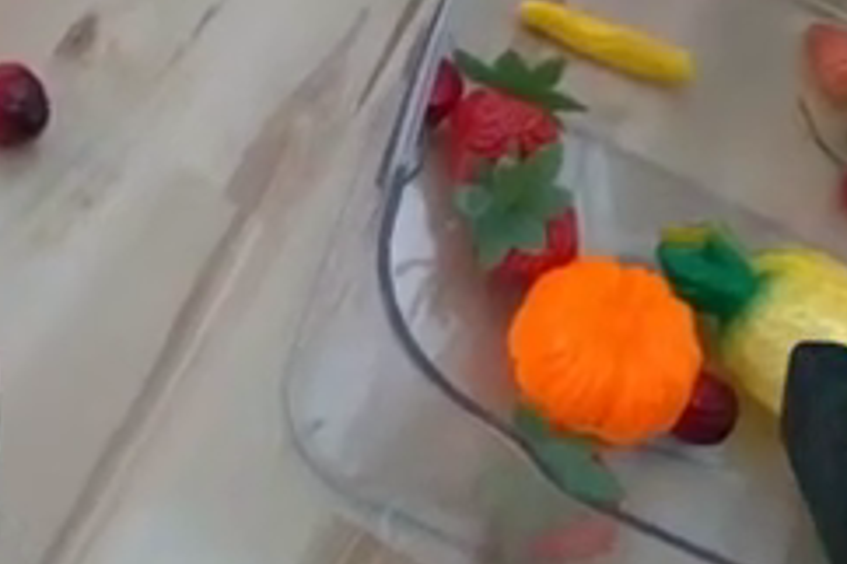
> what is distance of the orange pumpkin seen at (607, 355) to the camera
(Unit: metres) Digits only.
0.301
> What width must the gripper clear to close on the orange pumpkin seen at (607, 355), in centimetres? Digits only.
5.0
